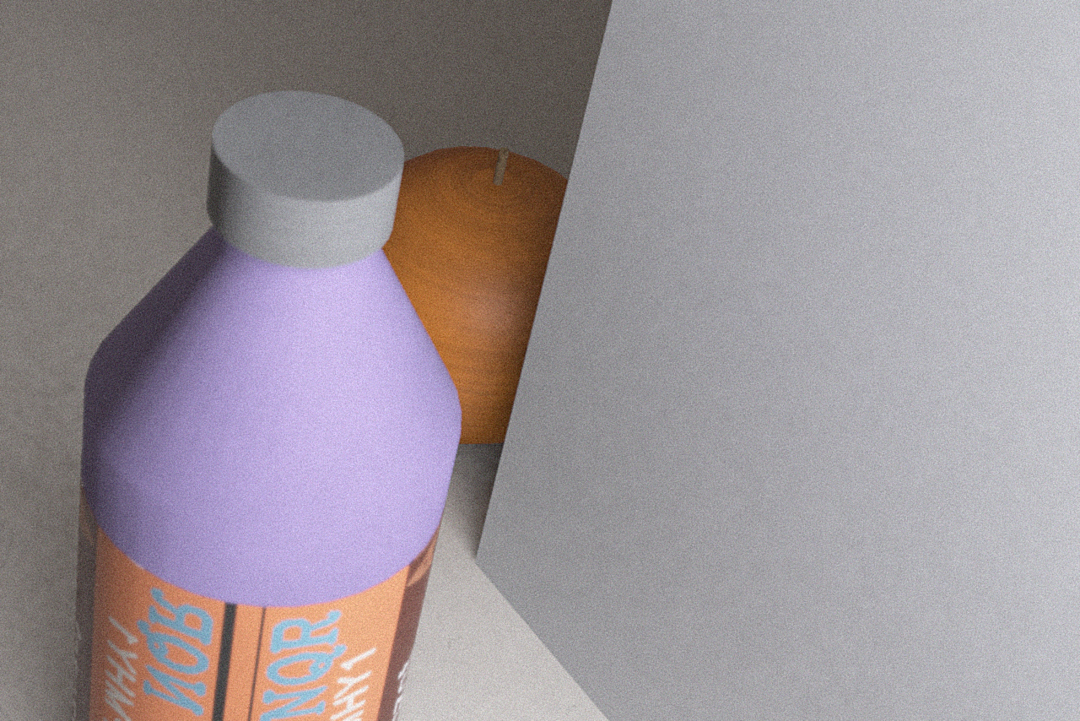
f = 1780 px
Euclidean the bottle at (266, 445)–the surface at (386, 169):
0.05 metres
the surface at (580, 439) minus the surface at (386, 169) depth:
0.13 metres
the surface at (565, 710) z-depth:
0.43 metres
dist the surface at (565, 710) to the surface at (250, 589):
0.15 metres
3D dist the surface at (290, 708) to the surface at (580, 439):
0.11 metres
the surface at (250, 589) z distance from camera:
0.30 metres
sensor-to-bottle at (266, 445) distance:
0.29 metres
